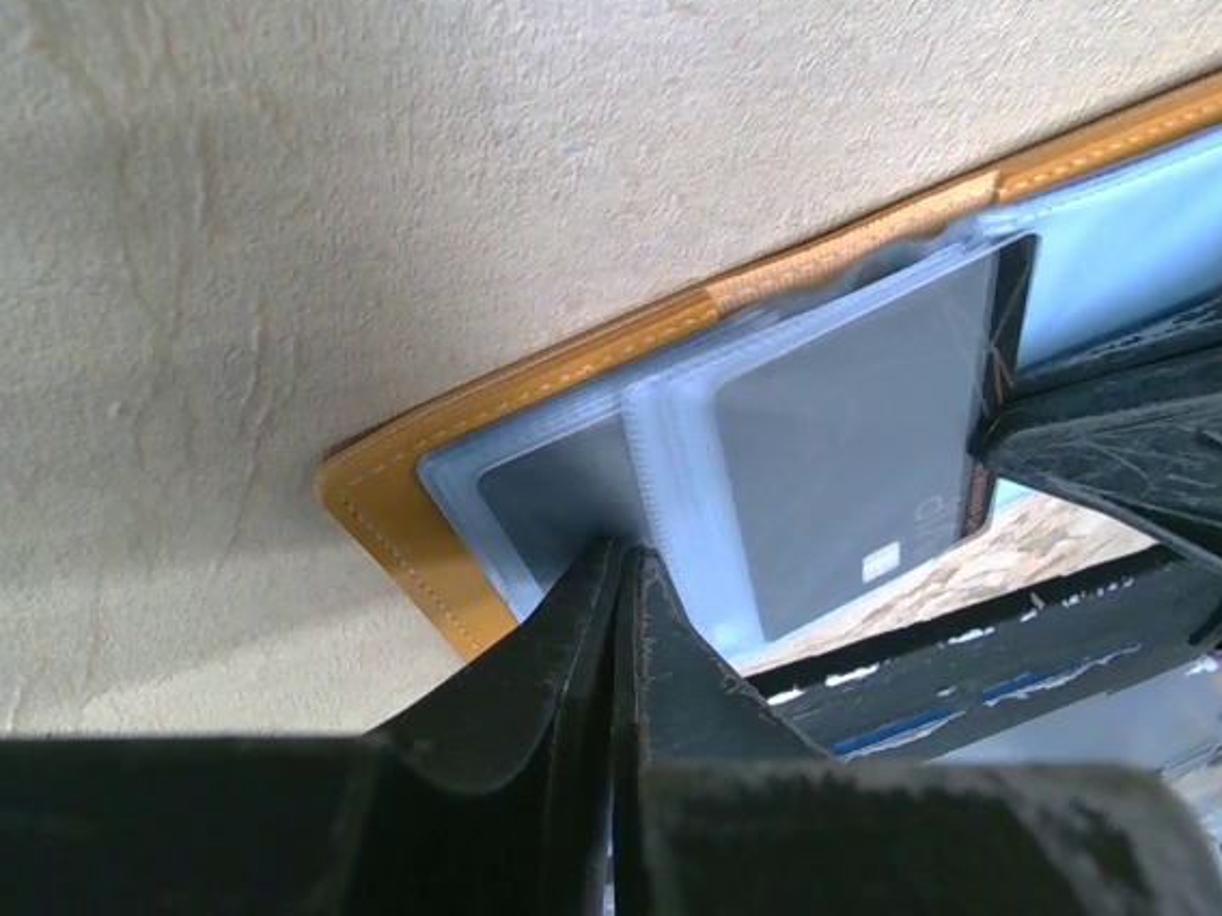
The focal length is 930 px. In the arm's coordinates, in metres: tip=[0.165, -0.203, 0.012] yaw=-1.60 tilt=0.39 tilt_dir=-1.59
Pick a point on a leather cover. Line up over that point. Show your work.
Leather cover: at (371, 494)
Where the gripper would land: (599, 513)
Offset right in the image ≈ -0.033 m
Offset up in the image ≈ 0.026 m
Image right, in the arm's axes = (cos(yaw), sin(yaw)) = (cos(-1.60), sin(-1.60)) = (-0.029, -1.000)
Image up, in the arm's axes = (-sin(yaw), cos(yaw)) = (1.000, -0.029)
Move = offset right × image right + offset up × image up = -0.033 × (-0.029, -1.000) + 0.026 × (1.000, -0.029) = (0.027, 0.032) m
New position = tip + move = (0.165, -0.203) + (0.027, 0.032) = (0.192, -0.171) m
Length of the move = √(0.027² + 0.032²) = 0.042 m
Lined up before moving (within 0.02 m)? 0.042 ≥ 0.02, so no
